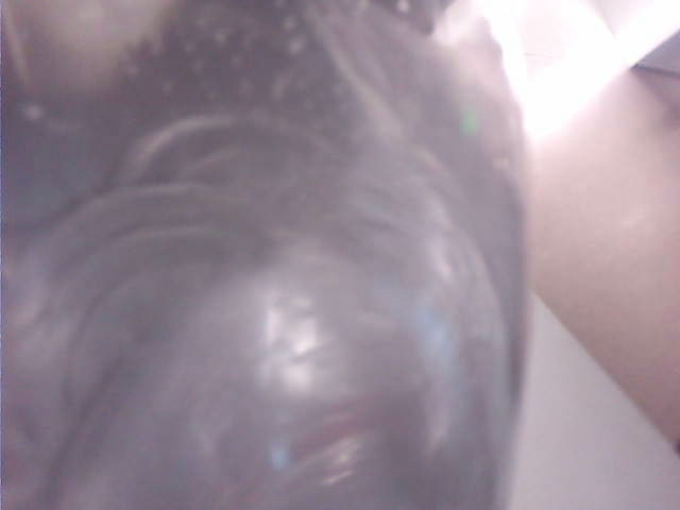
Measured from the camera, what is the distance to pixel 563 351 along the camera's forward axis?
1.106 feet

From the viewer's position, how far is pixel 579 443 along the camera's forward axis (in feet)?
0.986

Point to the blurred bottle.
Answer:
(267, 299)

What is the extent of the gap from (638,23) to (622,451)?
176.27 inches

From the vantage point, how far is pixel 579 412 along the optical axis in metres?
0.315

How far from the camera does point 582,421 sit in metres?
0.313

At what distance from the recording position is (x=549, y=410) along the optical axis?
29.9 cm

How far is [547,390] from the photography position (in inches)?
12.11

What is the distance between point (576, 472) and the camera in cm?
28.7

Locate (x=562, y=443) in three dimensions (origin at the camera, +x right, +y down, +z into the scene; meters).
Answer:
(0.130, 0.114, 0.292)

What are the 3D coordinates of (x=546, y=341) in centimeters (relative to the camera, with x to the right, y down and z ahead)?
(13.7, 6.0, 33.1)

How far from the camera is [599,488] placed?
0.292m
